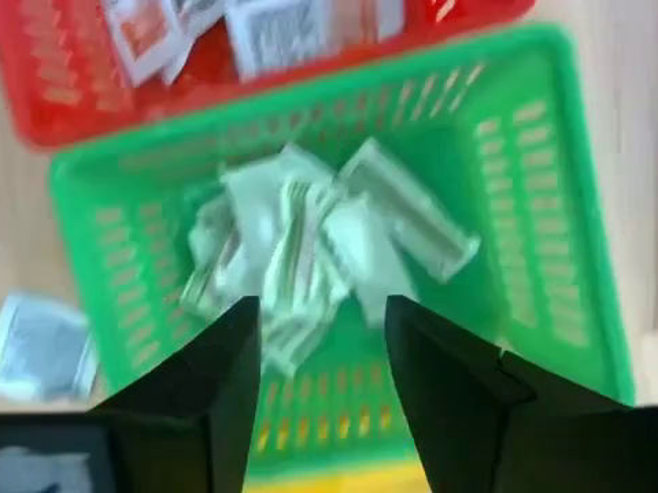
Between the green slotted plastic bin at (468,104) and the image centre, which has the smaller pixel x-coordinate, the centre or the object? the centre
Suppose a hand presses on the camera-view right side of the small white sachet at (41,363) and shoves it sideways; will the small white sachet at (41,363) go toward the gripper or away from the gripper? away from the gripper
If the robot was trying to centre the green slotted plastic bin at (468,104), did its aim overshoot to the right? no
